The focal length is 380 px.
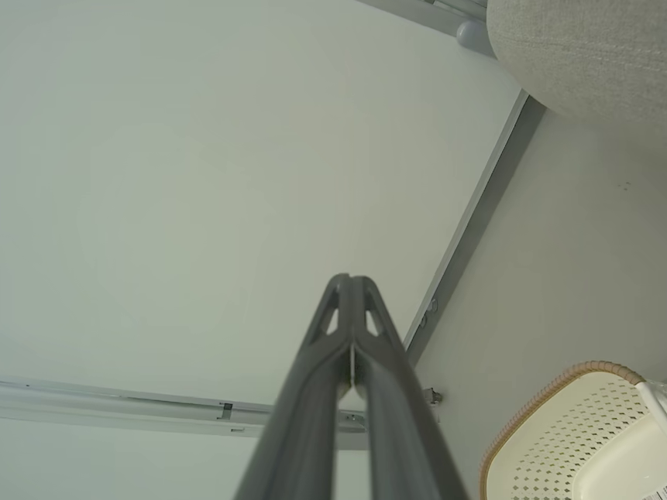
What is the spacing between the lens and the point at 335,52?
2.082 ft

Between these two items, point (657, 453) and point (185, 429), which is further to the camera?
point (185, 429)

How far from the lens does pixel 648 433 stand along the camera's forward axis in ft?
1.41

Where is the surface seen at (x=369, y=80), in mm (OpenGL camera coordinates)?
(63, 294, -660)

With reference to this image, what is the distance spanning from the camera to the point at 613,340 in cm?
50.8

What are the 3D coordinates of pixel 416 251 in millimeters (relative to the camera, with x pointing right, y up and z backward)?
(183, -5, -837)

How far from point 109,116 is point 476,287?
793mm

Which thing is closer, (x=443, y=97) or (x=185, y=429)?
(x=443, y=97)

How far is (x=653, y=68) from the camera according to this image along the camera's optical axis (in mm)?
191

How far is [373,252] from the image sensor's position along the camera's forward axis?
0.83m

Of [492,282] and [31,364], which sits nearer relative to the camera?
[492,282]

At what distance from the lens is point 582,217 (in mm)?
595

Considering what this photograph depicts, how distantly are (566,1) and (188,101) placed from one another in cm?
58.3

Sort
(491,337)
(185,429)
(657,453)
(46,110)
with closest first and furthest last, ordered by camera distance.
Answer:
(657,453), (46,110), (491,337), (185,429)

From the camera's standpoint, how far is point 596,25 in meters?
0.22

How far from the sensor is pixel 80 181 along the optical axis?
2.301ft

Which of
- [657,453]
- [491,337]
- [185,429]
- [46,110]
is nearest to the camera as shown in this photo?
[657,453]

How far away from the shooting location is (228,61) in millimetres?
630

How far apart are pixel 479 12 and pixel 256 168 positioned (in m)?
0.47

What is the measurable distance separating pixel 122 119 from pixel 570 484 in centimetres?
89.1

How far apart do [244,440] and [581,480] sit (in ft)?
2.20

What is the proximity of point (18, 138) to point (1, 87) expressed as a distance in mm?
85

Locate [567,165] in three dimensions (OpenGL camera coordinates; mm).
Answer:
(403, 146, -644)
